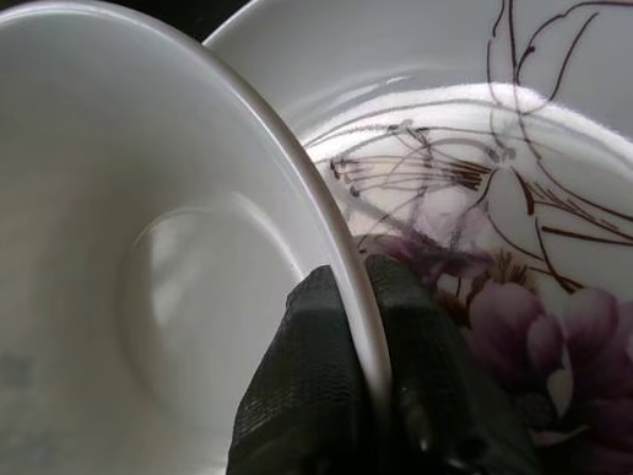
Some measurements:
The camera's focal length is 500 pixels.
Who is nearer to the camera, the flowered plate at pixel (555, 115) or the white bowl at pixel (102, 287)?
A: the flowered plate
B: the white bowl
A
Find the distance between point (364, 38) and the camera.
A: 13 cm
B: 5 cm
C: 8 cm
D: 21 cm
A
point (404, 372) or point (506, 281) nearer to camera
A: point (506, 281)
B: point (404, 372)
B
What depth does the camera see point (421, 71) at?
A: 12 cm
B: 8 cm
A
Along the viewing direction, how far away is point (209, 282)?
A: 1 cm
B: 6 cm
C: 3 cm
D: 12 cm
D
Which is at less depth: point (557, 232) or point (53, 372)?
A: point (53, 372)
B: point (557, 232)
B
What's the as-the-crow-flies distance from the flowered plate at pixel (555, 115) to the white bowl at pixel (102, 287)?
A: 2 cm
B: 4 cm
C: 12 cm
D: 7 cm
C
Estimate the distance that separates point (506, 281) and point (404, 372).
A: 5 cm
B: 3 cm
A
